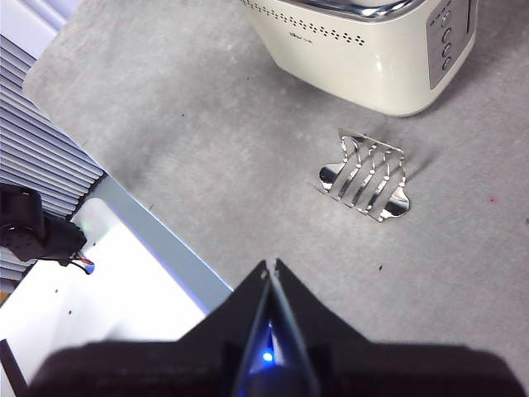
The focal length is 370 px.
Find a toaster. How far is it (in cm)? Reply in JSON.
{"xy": [384, 55], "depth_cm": 33.7}
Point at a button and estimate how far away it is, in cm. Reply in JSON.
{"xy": [445, 21], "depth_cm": 32.8}
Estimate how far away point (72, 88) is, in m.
0.73
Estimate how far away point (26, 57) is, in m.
1.23
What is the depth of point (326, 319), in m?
0.09
